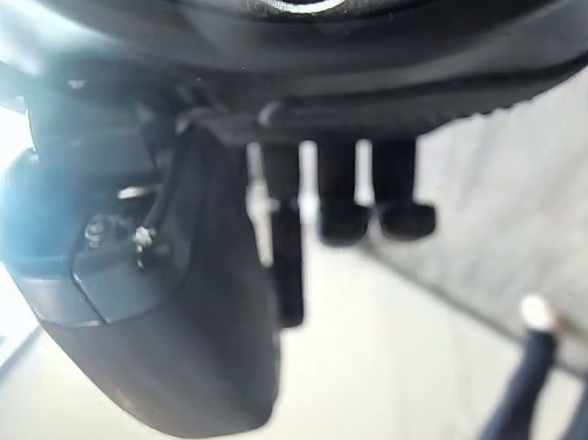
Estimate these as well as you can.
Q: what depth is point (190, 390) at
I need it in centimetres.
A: 6.6 cm
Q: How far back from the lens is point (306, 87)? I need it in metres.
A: 0.055 m
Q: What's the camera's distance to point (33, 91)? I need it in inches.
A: 2.0 in
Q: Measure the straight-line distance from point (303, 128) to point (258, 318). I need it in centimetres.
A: 3.9 cm
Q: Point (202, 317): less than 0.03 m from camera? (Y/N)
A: N
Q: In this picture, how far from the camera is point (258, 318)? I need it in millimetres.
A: 73 mm
